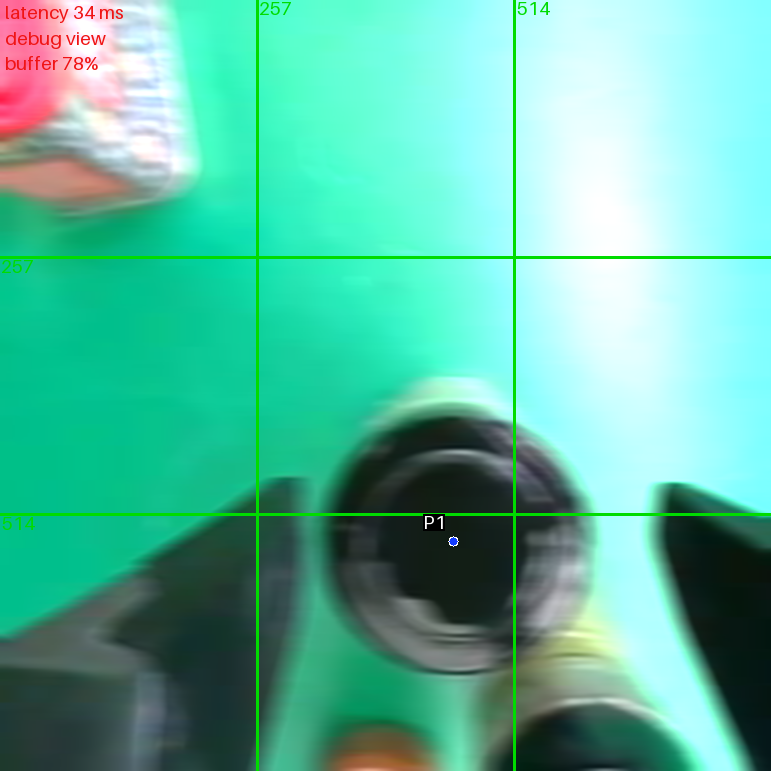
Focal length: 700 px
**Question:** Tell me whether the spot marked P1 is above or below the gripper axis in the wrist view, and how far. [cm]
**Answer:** down 0.6 cm

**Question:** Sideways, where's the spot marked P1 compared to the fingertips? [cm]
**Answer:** left 0.5 cm

